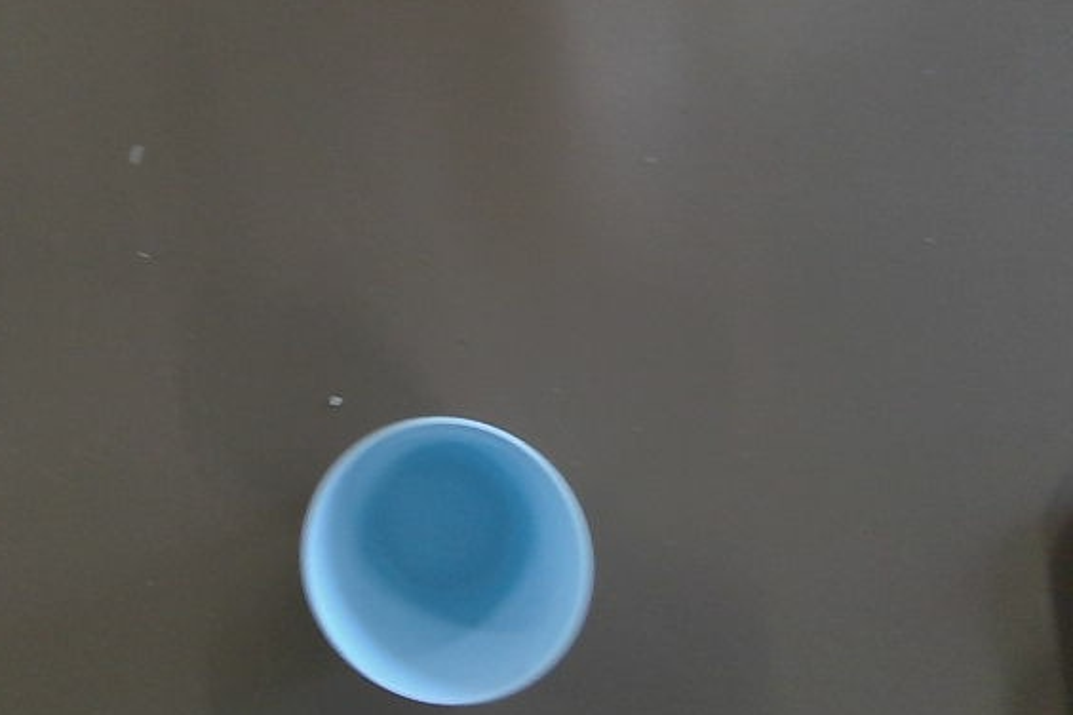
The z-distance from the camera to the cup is 288 millimeters.
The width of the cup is 84 millimeters.
